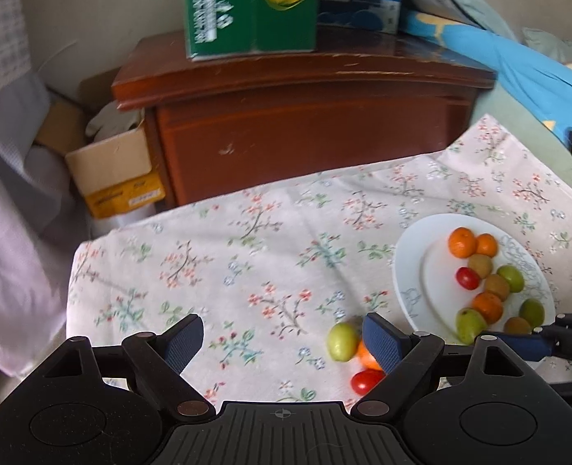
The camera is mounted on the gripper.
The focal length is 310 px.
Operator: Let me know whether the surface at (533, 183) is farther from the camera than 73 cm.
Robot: No
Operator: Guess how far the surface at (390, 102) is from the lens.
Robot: About 33.1 cm
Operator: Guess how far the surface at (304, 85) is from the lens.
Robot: About 28.1 cm
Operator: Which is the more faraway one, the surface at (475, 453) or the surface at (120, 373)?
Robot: The surface at (120, 373)
